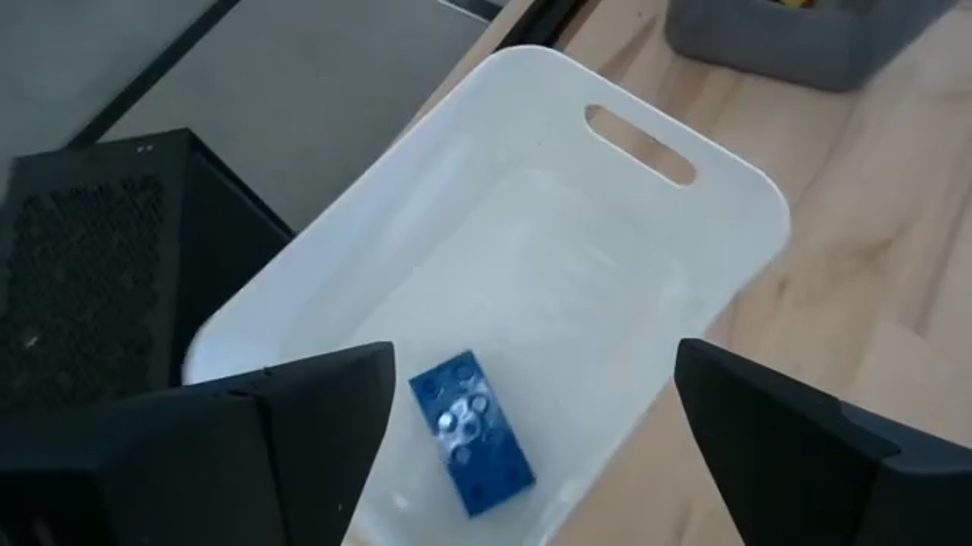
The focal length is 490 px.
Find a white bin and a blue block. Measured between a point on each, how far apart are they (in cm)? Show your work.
White bin: at (729, 167), depth ~ 18.5 cm
Blue block: at (473, 433), depth ~ 21.7 cm
Offset in the image plane ~ 14.8 cm
Depth offset = 21.7 - 18.5 = 3.2 cm
Straight-line distance = sqrt(offset in the image plane**2 + depth offset**2) = sqrt(14.8**2 + 3.2**2) = 15.1 cm
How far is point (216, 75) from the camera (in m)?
1.570
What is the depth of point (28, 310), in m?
0.609
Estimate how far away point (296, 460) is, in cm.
6.5
